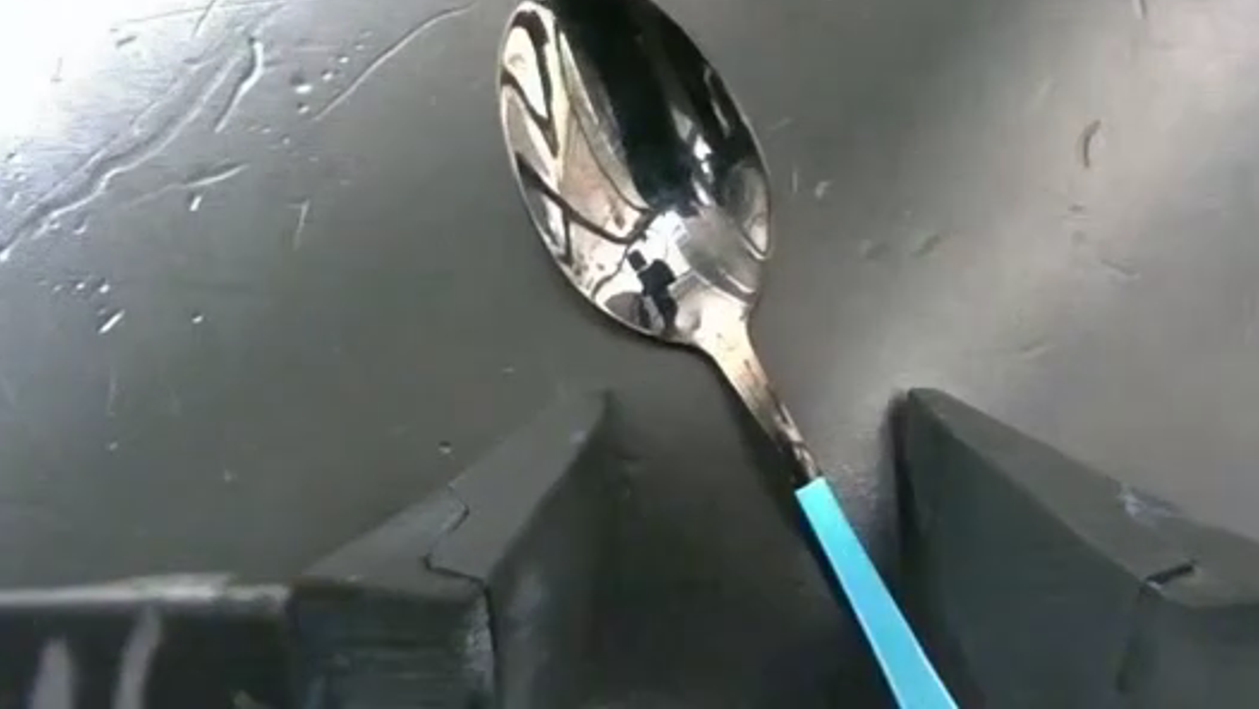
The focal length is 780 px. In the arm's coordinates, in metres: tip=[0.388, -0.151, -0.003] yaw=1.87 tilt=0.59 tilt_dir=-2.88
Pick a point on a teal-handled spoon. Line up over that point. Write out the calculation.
Teal-handled spoon: pixel (635, 159)
Spot straight below the gripper: (763, 419)
Gap right in the picture ≈ -0.018 m
Gap up in the picture ≈ 0.036 m
Picture right, in the arm's axes = (cos(yaw), sin(yaw)) = (cos(1.87), sin(1.87)) = (-0.295, 0.956)
Picture up, in the arm's axes = (-sin(yaw), cos(yaw)) = (-0.956, -0.295)
Move = gap right × picture right + gap up × picture up = -0.018 × (-0.295, 0.956) + 0.036 × (-0.956, -0.295) = (-0.029, -0.028) m
Target = tip + move = (0.388, -0.151) + (-0.029, -0.028) = (0.359, -0.179) m
Distance to move = √((-0.029)² + (-0.028)²) = 0.040 m
Lined up to begin with (within 0.02 m)? 0.040 ≥ 0.02, so no
